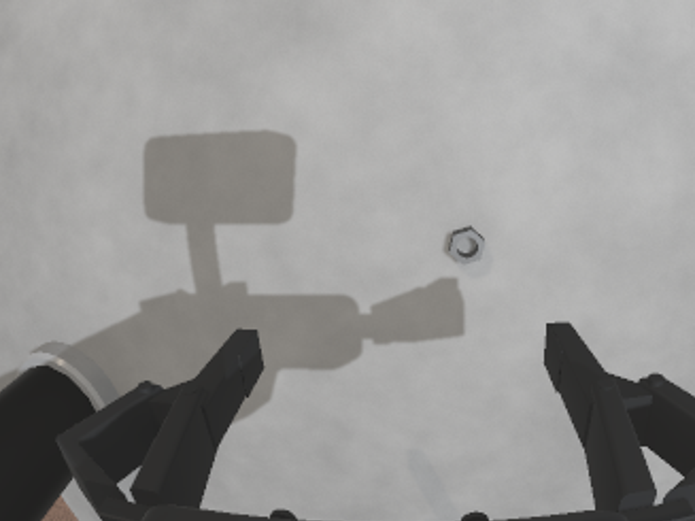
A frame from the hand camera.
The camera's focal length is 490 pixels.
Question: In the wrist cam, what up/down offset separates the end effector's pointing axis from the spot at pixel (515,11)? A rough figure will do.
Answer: up: 0.13 metres

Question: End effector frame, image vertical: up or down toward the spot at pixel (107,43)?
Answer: up

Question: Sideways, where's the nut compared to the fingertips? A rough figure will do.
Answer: right: 0.03 metres

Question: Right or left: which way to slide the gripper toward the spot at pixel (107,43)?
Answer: left

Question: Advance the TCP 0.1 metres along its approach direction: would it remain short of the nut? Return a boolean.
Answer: false

